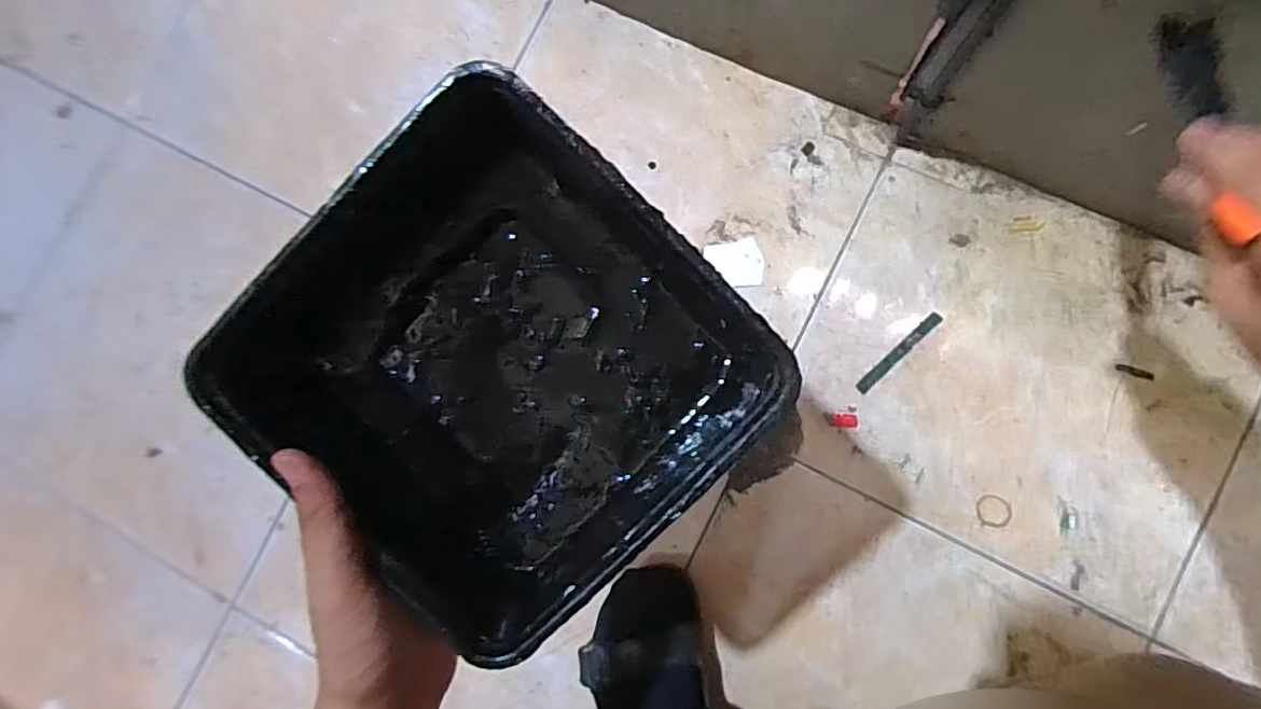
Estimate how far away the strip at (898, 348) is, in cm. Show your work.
Endpoints: (858, 391), (939, 314)
Physical size: about 10.9 cm
Size in the image = sqrt((939 - 858)^2 + (391 - 314)^2) = 112 px
Focal length: about 620 px
Distance from the camera = focal length * physical size / size in the image = 620 * 10.9 / 112 = 60.3 cm
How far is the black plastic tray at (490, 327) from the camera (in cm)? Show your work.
Endpoints: (327, 199), (660, 536)
Physical size: about 22.1 cm
Size in the image = sqrt((660 - 327)^2 + (536 - 199)^2) = 474 px
Distance from the camera = focal length * physical size / size in the image = 620 * 22.1 / 474 = 28.9 cm
